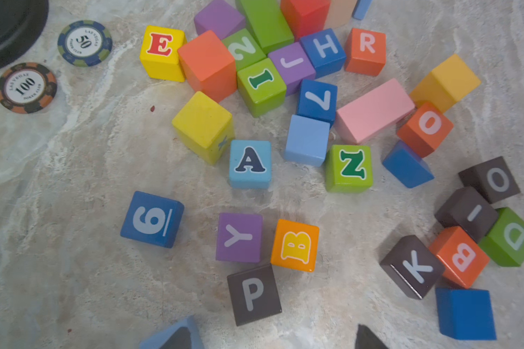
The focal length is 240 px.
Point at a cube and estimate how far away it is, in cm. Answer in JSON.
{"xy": [452, 79], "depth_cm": 17.4}
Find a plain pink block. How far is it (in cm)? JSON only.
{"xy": [384, 106], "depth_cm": 17.7}
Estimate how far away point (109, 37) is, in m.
0.186
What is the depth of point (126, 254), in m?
0.157
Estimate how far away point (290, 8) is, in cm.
17.5
